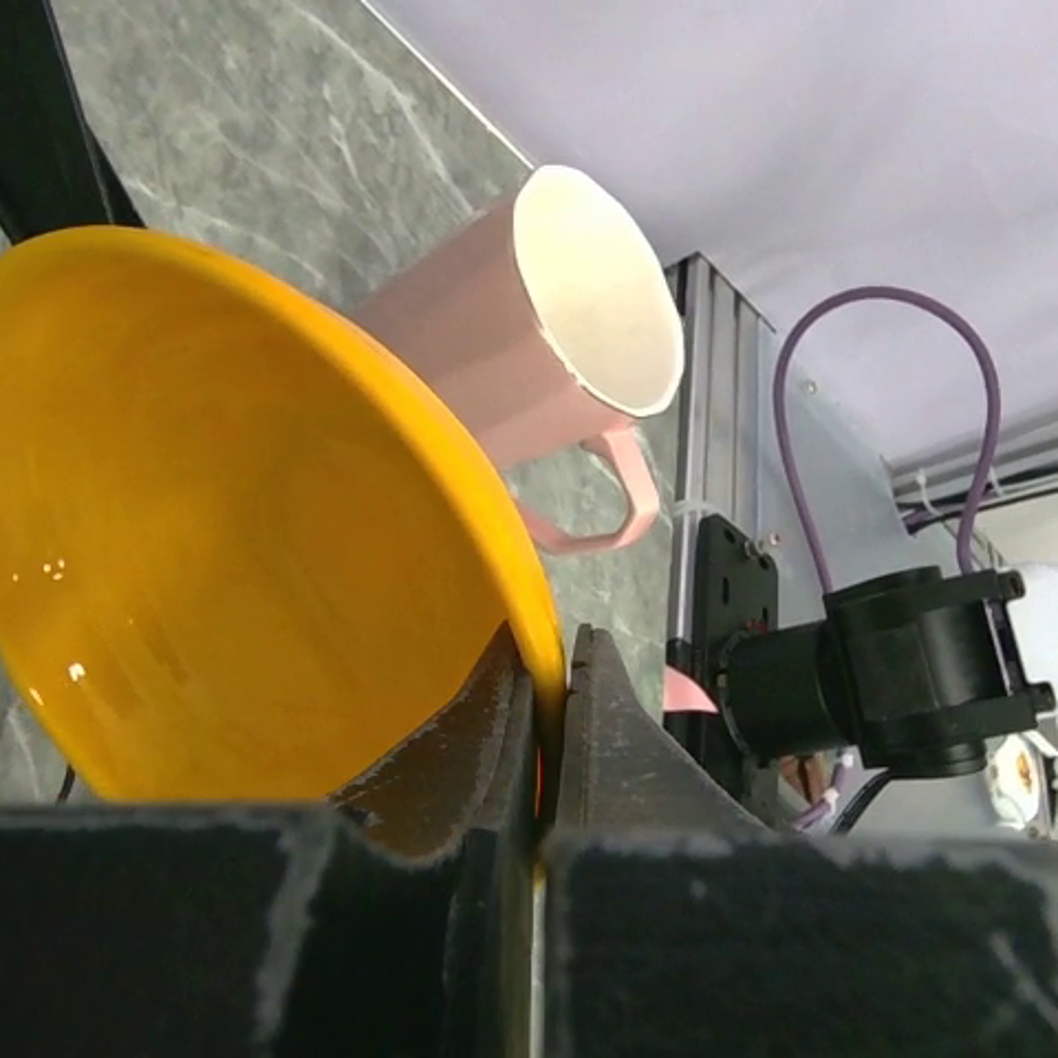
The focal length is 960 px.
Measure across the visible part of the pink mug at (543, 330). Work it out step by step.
Real size ~ 8.9 cm
Endpoints: (462, 230), (642, 452)
Size in pixels = sqrt((642 - 462)**2 + (452 - 230)**2) = 286 px
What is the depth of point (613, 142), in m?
0.547
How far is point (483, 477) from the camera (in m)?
0.120
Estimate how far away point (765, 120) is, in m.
0.529
